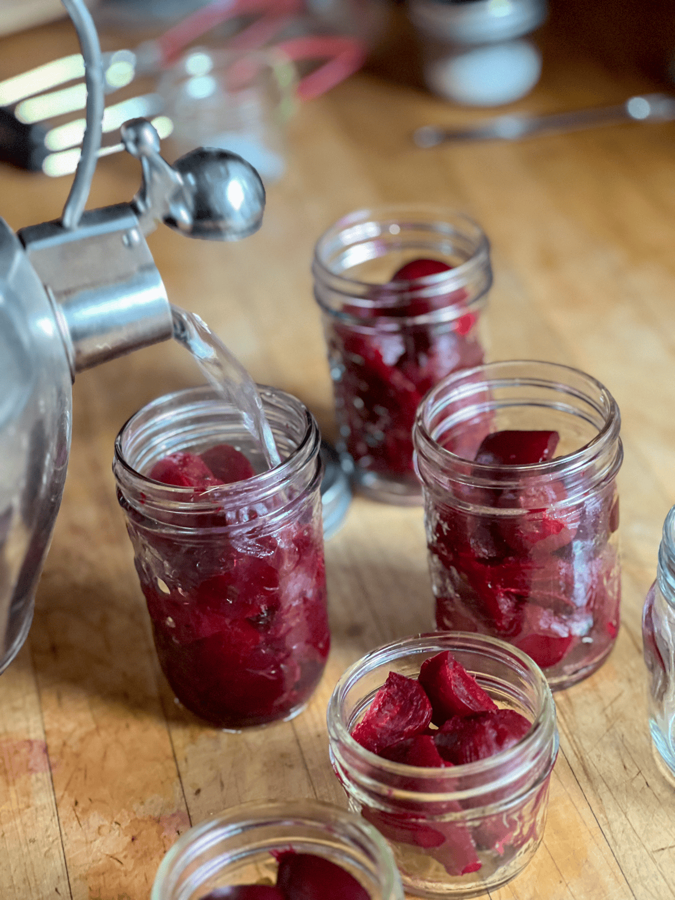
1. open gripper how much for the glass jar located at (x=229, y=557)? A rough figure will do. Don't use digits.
Six centimetres.
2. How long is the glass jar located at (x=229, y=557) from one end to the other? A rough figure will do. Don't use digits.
Eleven centimetres.
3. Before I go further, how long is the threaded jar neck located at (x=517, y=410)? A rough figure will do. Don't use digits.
Seven centimetres.
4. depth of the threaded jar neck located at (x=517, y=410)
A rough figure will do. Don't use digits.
Sixty centimetres.
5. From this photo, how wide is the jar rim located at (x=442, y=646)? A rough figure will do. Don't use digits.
Seven centimetres.
